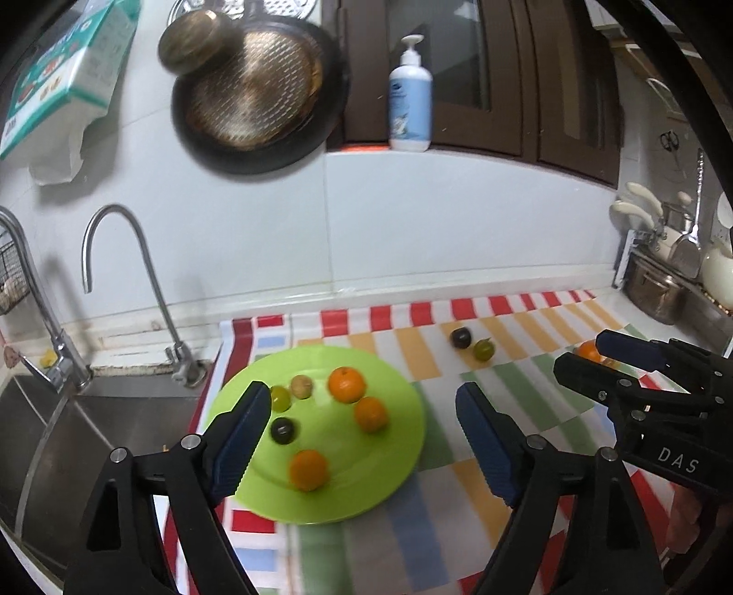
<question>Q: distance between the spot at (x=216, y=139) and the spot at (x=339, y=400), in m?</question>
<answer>approximately 0.327 metres</answer>
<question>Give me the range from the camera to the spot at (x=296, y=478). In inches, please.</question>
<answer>approximately 7.6 inches</answer>
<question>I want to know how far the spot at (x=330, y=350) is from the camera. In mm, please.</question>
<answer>approximately 346 millimetres</answer>
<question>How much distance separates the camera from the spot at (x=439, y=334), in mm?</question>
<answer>approximately 399 millimetres</answer>
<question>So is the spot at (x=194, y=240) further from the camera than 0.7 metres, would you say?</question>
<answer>no</answer>
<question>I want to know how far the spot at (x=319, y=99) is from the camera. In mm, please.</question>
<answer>approximately 248 millimetres</answer>
